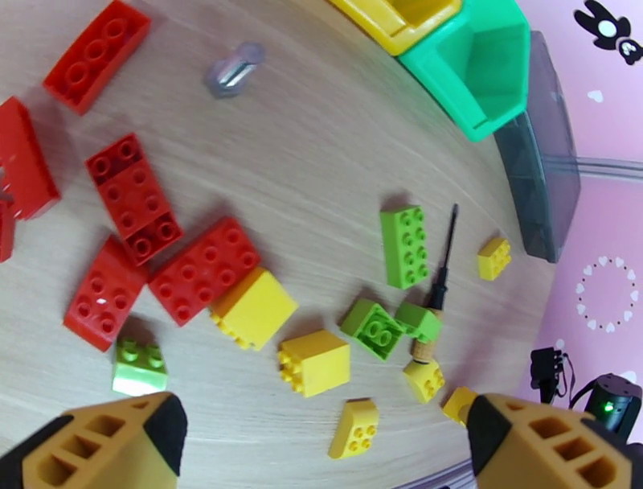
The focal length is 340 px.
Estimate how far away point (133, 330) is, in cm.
17.6
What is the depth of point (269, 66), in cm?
19.8
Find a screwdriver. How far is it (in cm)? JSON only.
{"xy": [423, 350], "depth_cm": 30.4}
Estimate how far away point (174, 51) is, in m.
0.161
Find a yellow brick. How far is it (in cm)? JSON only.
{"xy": [316, 359], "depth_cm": 21.6}
